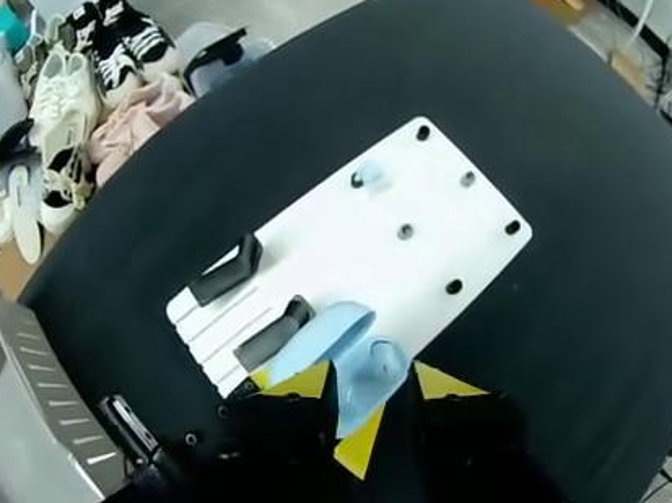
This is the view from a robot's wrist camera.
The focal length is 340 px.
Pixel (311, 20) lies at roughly 139.0 cm from the camera.
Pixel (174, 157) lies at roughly 31.5 cm from the camera.
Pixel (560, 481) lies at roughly 22.7 cm from the camera.
